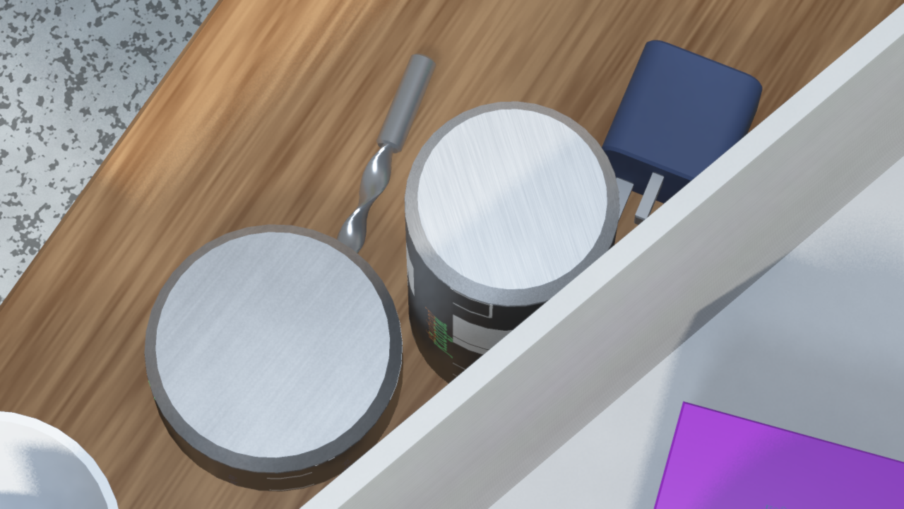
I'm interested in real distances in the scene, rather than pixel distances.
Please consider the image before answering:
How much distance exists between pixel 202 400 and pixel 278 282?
0.154ft

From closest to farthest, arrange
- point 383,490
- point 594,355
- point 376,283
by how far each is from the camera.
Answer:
point 383,490
point 594,355
point 376,283

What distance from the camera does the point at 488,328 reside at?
1038 mm

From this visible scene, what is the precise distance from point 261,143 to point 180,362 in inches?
3.85

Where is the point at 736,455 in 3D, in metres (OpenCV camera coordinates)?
(0.090, 0.064, 1.055)

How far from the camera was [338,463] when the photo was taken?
1.10 metres

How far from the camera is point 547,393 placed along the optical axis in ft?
3.37

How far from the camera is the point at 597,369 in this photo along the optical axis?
3.463 feet

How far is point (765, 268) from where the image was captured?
3.704ft

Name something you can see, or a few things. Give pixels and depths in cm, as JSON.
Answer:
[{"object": "plug", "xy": [676, 122], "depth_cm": 111.8}]

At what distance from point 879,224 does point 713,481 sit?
137 mm

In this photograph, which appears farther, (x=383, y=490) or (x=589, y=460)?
(x=589, y=460)

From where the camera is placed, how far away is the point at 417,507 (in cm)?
102.2

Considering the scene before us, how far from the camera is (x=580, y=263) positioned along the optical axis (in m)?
1.01

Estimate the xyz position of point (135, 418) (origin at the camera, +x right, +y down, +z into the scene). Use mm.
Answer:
(-107, 55, 1123)

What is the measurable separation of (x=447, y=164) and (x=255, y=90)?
15.5 centimetres

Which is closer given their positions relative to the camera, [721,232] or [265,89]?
[721,232]

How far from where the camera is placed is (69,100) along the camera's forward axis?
6.824ft
